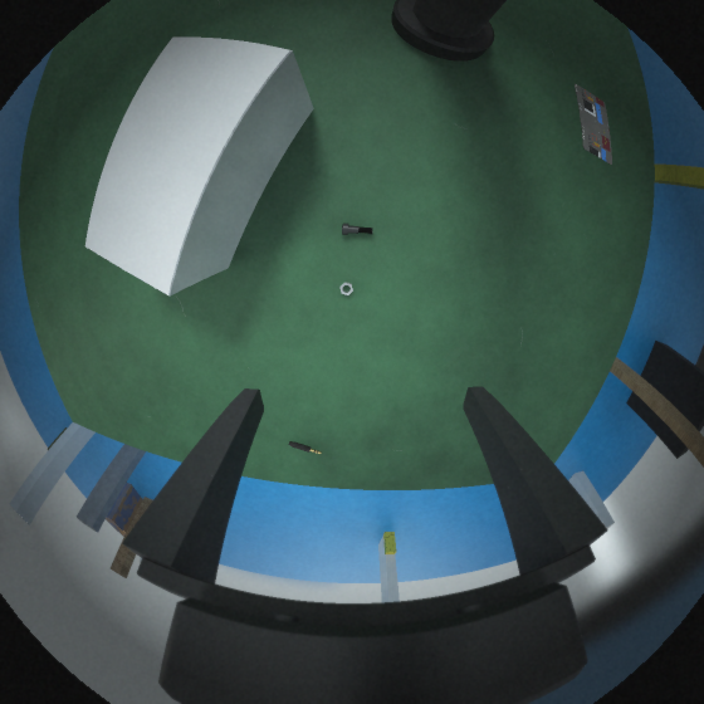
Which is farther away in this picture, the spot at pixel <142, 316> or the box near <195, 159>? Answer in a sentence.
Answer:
The spot at pixel <142, 316> is deeper.
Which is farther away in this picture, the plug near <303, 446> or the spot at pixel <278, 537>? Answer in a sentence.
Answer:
The spot at pixel <278, 537> is deeper.
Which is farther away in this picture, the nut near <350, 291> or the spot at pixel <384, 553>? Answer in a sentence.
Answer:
The spot at pixel <384, 553> is deeper.
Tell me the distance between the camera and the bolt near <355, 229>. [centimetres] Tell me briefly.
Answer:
Close to 18.5 centimeters.
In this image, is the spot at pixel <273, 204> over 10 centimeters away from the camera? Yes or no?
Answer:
yes
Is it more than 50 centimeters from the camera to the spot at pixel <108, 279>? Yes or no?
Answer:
no
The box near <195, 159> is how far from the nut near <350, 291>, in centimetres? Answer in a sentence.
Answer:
They're about 14.9 centimeters apart.
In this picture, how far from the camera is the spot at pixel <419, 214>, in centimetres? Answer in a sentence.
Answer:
It's 18.5 centimeters away.
